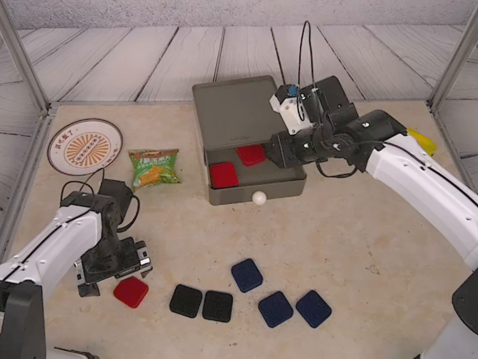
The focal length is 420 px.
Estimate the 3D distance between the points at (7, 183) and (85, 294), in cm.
47.7
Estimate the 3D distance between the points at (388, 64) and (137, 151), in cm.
74.2
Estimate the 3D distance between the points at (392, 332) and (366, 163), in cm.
45.5
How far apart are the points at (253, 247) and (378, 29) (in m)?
0.649
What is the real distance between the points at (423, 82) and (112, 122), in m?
0.917
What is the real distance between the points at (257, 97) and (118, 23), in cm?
41.8
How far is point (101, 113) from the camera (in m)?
1.234
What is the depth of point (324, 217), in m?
0.995
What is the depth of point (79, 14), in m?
1.051
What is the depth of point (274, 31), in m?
1.098
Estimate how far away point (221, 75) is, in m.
1.202
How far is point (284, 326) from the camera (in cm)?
83.9
